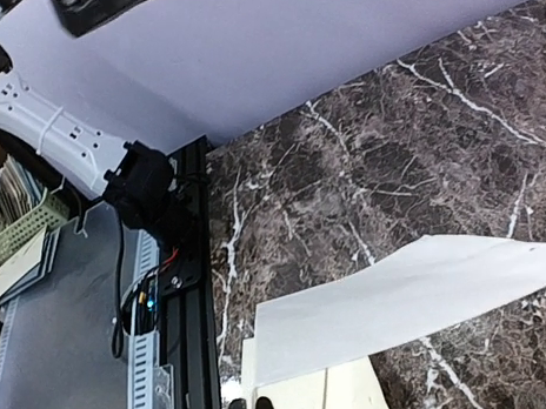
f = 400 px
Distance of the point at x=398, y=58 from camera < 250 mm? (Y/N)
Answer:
N
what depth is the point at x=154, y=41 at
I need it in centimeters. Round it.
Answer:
The depth is 56 cm.
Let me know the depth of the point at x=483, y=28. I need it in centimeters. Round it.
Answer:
Somewhere near 55 cm.
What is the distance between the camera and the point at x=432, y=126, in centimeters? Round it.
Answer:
Roughly 47 cm.
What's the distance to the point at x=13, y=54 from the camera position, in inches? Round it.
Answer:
I'd say 21 in.
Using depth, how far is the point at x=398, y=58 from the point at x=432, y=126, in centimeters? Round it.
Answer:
Around 18 cm.
